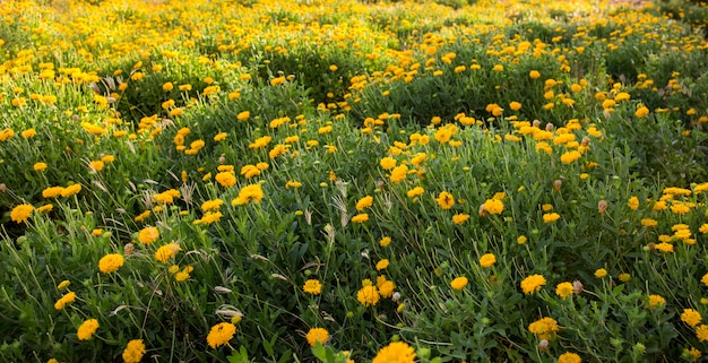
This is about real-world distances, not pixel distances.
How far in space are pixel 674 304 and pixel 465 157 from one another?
125cm

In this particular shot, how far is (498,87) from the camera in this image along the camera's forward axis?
15.8ft

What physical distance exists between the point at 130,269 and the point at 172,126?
217cm

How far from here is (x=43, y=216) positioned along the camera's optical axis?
144 inches

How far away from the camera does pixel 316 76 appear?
6.32 meters

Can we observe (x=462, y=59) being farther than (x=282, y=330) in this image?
Yes

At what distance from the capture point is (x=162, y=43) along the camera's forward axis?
6977 mm

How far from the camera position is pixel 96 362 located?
88.7 inches

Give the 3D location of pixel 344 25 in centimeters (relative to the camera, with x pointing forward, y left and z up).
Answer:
(794, 14, 228)

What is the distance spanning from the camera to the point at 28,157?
3691mm

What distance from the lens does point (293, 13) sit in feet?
31.3

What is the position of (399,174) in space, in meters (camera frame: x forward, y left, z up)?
(2.66, -0.22, 0.03)

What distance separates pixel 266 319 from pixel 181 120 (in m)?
2.79

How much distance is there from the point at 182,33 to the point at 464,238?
6200 mm

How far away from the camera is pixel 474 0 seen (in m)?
14.8

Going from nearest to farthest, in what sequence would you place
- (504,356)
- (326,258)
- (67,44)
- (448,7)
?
(504,356) < (326,258) < (67,44) < (448,7)

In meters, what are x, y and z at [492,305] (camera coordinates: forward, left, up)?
(2.15, -0.55, -0.49)

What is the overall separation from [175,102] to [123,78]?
2.31ft

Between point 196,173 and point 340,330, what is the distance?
6.74ft

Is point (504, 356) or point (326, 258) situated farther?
point (326, 258)

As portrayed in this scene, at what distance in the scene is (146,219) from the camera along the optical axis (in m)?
3.34

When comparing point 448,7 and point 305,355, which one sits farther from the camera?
point 448,7

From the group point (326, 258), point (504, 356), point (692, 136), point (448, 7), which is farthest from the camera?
point (448, 7)
